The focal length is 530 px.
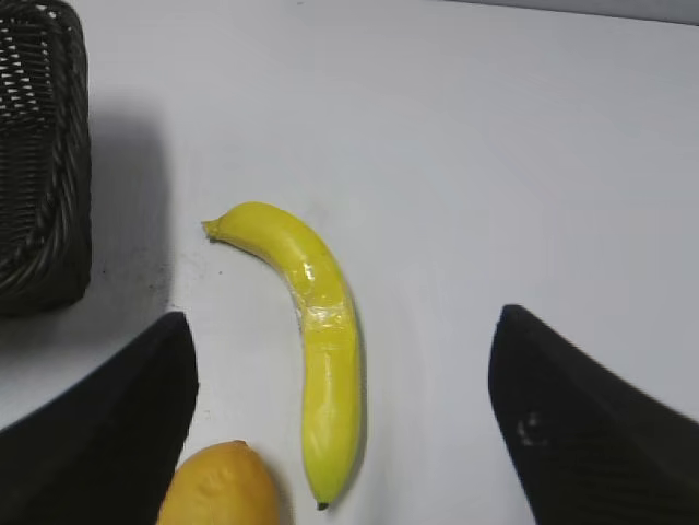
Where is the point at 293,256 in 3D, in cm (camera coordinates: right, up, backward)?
(-3.5, -0.8, -32.1)

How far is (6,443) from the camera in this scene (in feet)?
0.238

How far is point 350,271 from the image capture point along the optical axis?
13.83 inches

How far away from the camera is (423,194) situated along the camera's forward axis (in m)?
0.378

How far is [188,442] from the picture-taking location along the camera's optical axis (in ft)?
0.998

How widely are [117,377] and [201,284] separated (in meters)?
0.261

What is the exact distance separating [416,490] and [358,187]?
19.6 centimetres

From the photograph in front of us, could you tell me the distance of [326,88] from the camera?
417mm

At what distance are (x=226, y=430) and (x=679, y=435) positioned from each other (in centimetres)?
27.4

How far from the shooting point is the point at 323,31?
0.443 metres

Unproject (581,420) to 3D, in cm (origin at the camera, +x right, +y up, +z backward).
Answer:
(3.4, -2.7, -8.1)

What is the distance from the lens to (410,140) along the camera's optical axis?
39.8 centimetres

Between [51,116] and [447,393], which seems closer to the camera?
[447,393]

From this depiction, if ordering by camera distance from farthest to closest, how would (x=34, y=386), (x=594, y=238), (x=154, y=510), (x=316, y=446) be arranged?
1. (x=594, y=238)
2. (x=34, y=386)
3. (x=316, y=446)
4. (x=154, y=510)

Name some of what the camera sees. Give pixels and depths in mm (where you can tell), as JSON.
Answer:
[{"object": "banana", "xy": [323, 350], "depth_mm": 296}, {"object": "basket", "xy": [44, 165]}]

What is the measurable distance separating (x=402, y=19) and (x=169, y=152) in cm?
22.2

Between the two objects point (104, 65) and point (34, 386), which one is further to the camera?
point (104, 65)

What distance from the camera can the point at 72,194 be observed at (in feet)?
0.861
